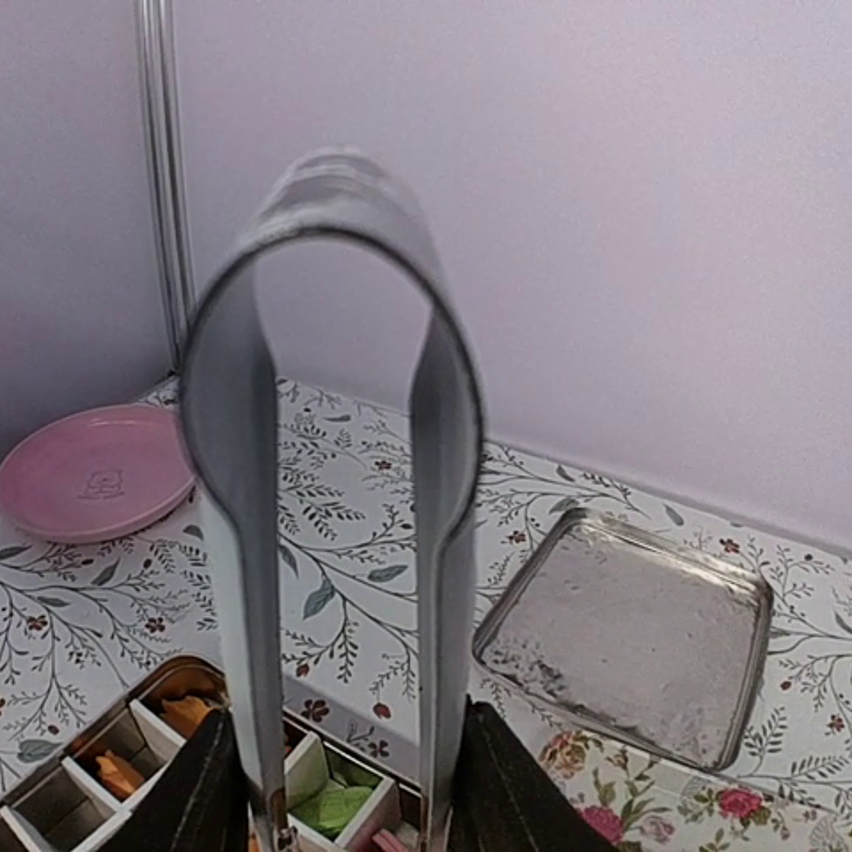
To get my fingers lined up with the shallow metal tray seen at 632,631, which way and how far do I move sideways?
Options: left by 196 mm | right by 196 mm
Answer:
right by 196 mm
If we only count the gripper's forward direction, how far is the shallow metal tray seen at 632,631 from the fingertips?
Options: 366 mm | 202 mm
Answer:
202 mm
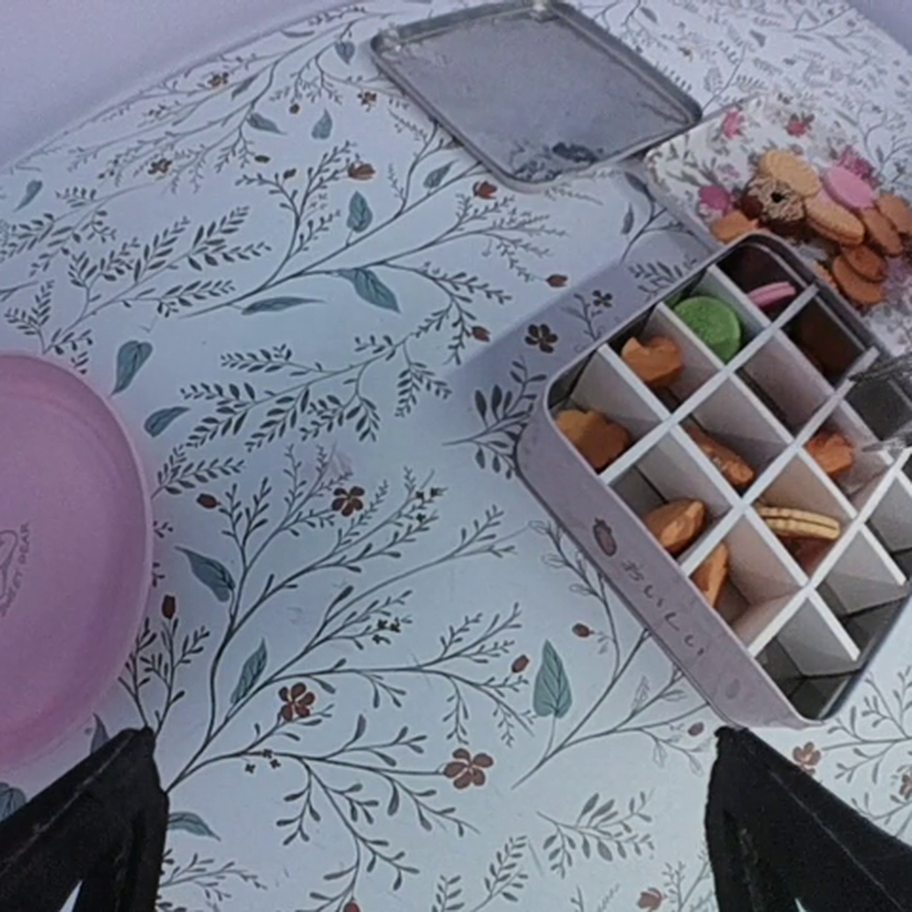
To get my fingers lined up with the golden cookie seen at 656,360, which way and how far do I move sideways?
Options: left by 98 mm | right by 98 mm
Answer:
right by 98 mm
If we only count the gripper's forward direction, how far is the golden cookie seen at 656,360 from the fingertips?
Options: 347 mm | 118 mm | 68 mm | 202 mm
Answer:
202 mm
